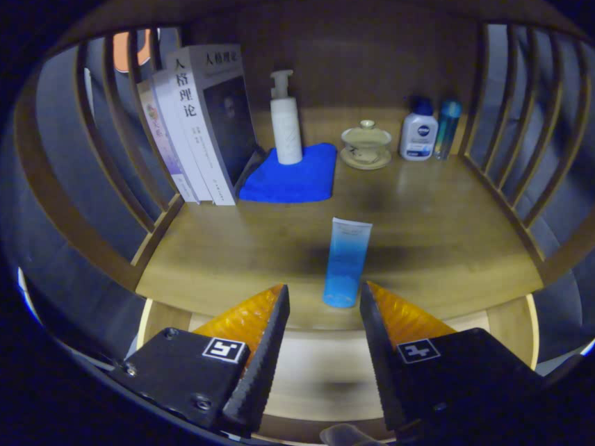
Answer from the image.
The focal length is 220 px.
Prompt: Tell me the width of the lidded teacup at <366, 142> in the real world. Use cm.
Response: approx. 7.3 cm

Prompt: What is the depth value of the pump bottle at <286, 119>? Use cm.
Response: approx. 32.2 cm

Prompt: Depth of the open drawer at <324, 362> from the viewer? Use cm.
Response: approx. 16.8 cm

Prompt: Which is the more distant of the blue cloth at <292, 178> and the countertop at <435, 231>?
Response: the blue cloth

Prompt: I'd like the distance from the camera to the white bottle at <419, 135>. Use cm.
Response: approx. 35.2 cm

